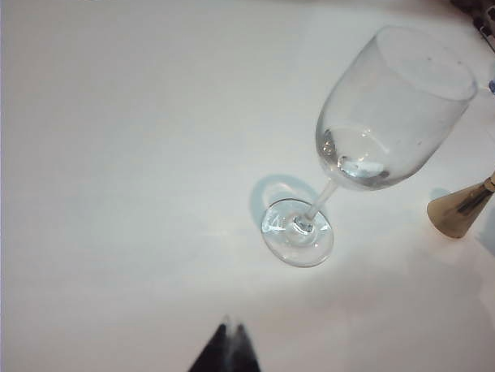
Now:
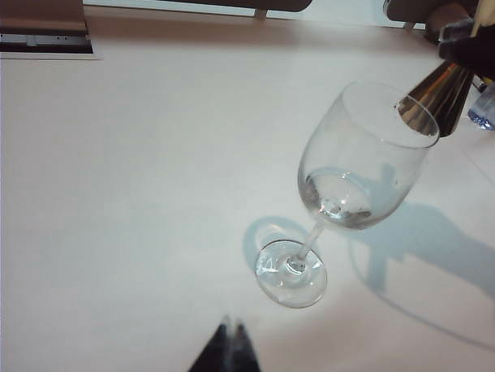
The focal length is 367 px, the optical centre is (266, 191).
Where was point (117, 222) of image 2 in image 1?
[122, 169]
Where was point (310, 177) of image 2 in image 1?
[329, 131]
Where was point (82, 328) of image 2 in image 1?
[85, 272]
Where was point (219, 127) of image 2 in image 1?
[231, 79]
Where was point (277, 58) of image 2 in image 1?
[294, 11]
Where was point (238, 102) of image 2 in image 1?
[251, 55]
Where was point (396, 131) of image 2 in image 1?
[427, 85]
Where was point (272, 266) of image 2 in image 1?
[278, 224]
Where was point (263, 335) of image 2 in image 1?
[266, 291]
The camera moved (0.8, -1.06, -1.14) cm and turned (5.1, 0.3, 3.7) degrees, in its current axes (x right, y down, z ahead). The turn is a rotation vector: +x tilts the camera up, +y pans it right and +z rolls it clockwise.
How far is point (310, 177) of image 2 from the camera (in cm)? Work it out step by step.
In image 1: (329, 131)
Lens distortion: small
With the camera's turn undone = (329, 131) rotated by (-5.1, -0.3, -3.7) degrees = (323, 160)
Shift in y = 160 - 177 = -17 px
Pixels from centre = 160 - 191 = -31 px
Depth = (focal length * move down - pixels from centre * move ahead) / shift = (367 * (-1.06) - (-31) * (-1.14)) / (-17) = (-389.02 - 35.34) / (-17) = -424.36 / (-17) = 25.0 cm
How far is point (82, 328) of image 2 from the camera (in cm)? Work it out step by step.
In image 1: (85, 272)
Lens distortion: small
With the camera's turn undone = (85, 272) rotated by (-5.1, -0.3, -3.7) degrees = (85, 319)
Shift in y = 319 - 328 = -9 px, too small to triangulate
Estimated depth ~ 28.6 cm
